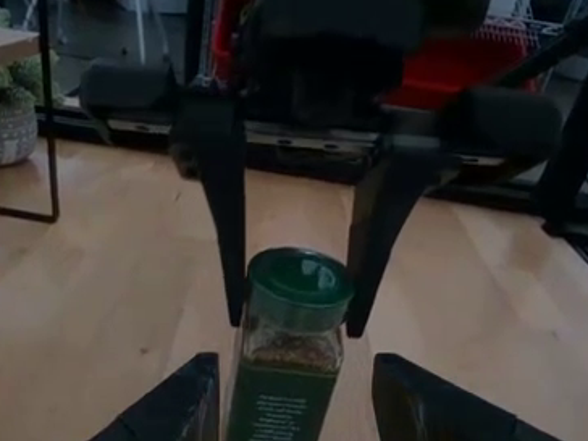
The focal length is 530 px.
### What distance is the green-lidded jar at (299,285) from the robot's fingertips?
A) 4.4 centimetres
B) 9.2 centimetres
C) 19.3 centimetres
B) 9.2 centimetres

